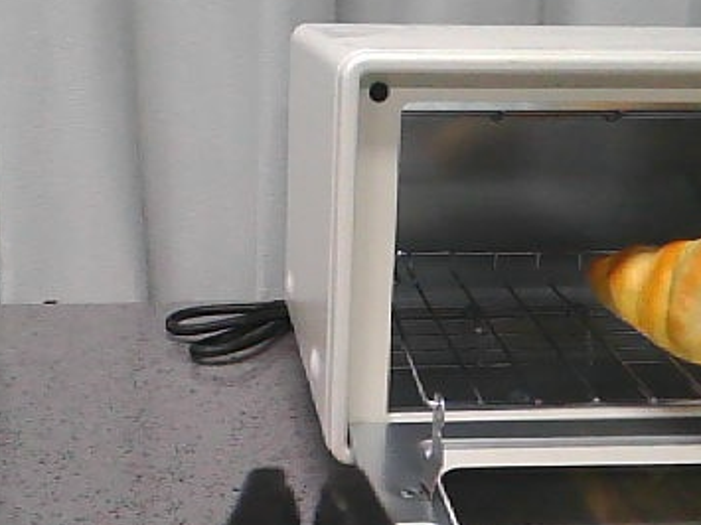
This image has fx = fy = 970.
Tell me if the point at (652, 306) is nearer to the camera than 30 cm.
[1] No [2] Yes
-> 1
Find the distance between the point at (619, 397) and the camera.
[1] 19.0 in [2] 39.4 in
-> 1
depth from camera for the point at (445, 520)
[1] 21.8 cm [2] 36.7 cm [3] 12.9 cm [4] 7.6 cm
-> 2
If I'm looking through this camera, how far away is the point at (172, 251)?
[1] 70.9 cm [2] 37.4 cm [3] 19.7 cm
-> 1
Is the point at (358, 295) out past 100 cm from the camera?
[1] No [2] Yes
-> 1
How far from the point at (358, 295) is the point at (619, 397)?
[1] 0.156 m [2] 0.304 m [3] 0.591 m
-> 1
